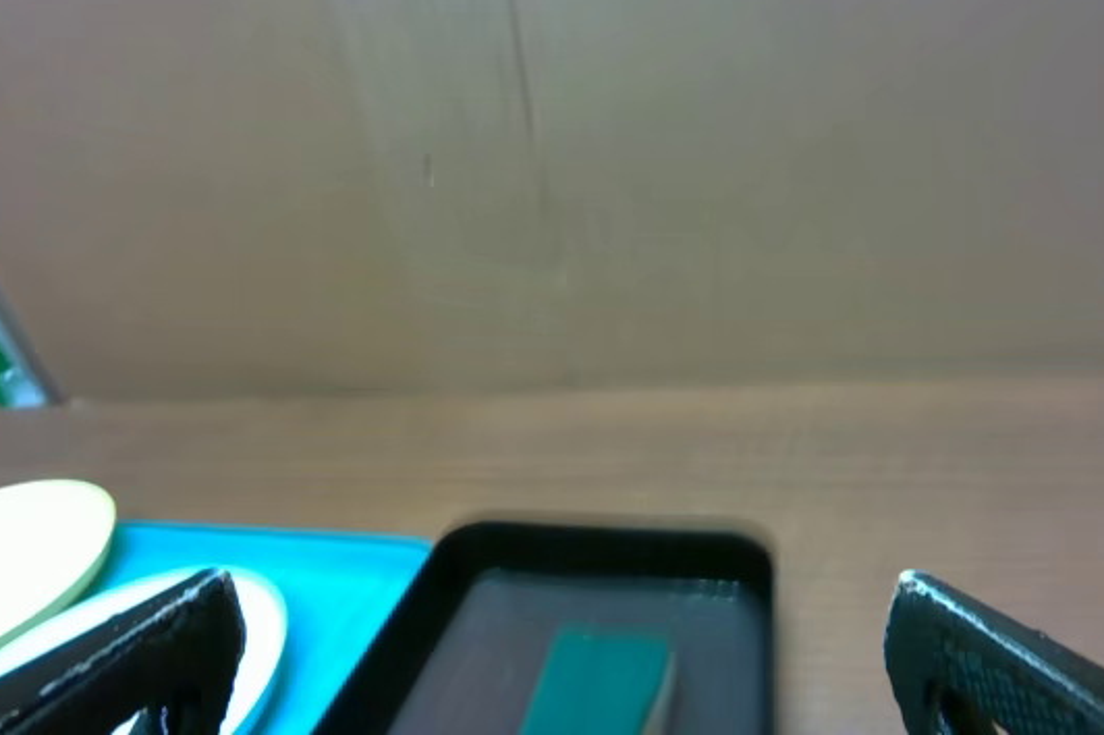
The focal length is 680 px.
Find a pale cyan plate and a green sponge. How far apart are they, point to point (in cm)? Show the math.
Pale cyan plate: pixel (7, 549), depth ≈ 50.3 cm
Green sponge: pixel (604, 682), depth ≈ 28.7 cm
Offset across the image ≈ 43.7 cm
Depth offset = 50.3 − 28.7 = 21.6 cm
Distance = √(offset across the image² + depth offset²) = √(43.7² + 21.6²) = 48.7 cm
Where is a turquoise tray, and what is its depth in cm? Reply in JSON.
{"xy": [343, 572], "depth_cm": 43.8}
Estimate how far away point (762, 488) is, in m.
0.450
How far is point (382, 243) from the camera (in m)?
0.654
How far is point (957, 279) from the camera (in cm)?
54.4
